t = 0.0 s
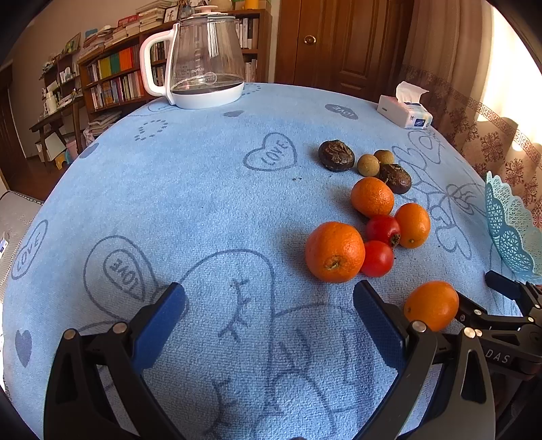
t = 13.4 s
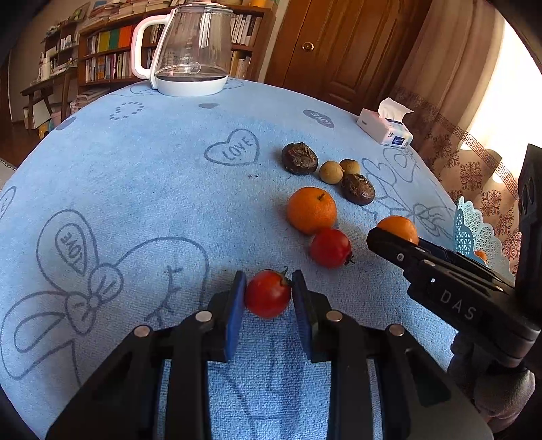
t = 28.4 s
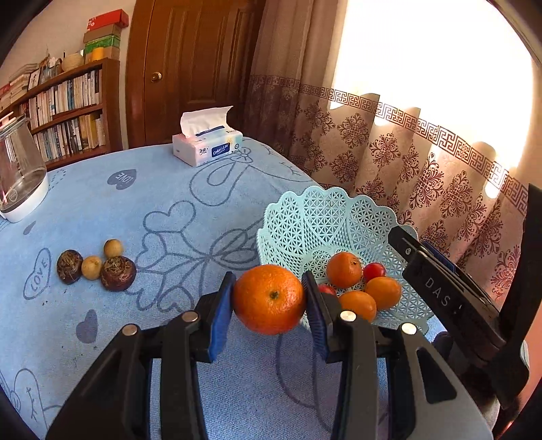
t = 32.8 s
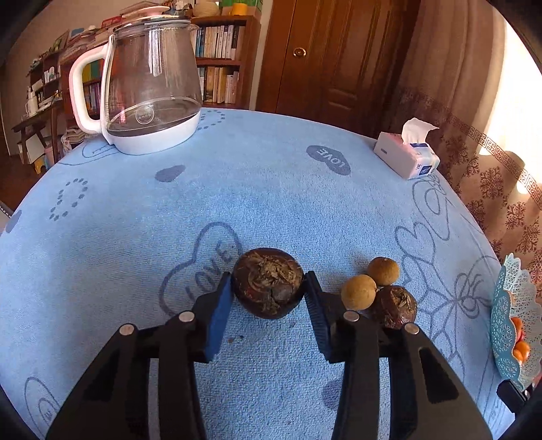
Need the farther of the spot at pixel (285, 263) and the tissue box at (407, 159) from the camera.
The tissue box at (407, 159)
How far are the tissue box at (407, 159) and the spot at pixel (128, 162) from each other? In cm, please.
41.2 centimetres
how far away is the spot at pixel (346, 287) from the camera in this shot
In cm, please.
13.2 centimetres
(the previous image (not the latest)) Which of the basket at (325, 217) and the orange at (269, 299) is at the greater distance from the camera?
The basket
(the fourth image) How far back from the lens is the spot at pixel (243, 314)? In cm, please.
12.5 centimetres
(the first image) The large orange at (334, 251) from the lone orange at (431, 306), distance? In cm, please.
7.7 centimetres
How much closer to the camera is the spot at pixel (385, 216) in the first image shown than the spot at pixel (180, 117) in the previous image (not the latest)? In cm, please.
97.8 centimetres
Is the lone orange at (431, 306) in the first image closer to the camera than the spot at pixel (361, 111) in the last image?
Yes
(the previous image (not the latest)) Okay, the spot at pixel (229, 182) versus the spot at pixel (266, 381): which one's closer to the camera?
The spot at pixel (266, 381)
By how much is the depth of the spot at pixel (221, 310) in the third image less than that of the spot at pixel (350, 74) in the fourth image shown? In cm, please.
84.7 centimetres
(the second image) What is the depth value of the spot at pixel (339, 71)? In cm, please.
102.0 centimetres
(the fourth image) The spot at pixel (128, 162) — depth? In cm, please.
20.7 centimetres
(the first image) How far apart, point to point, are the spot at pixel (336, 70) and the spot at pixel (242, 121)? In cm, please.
121.7 centimetres
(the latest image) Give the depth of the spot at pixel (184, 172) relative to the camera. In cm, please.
20.6 centimetres
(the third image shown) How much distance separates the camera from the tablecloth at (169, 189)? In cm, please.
30.3 centimetres
